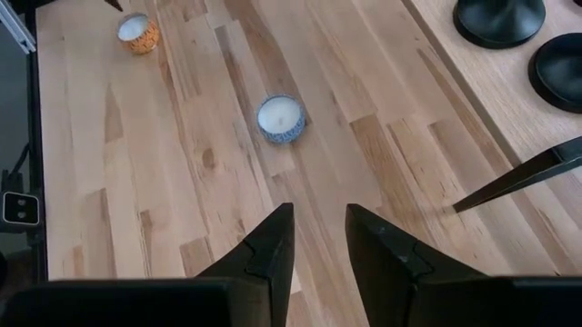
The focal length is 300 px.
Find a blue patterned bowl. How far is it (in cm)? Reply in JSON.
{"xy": [282, 113], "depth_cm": 38.6}
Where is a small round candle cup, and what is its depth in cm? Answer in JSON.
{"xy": [138, 32], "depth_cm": 46.3}
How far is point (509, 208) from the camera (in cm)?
33.8
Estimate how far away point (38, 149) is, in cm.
46.0
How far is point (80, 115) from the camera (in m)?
0.470
